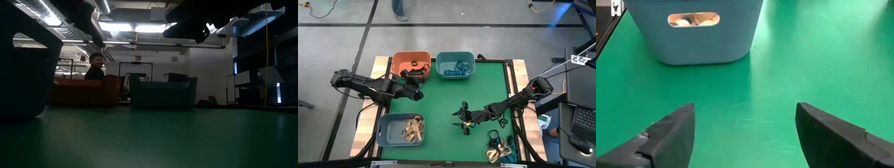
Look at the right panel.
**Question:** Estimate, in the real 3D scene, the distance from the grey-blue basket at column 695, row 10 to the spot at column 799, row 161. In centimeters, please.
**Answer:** 20.0 centimeters

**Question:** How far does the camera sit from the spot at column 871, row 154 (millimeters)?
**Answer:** 65 millimeters

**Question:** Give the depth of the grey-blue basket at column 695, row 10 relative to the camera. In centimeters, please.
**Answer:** 24.8 centimeters

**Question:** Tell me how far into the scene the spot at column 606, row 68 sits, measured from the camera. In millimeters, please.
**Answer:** 325 millimeters

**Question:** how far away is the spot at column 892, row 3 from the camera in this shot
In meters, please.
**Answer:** 0.468 meters

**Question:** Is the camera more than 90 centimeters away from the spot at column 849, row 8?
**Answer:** No

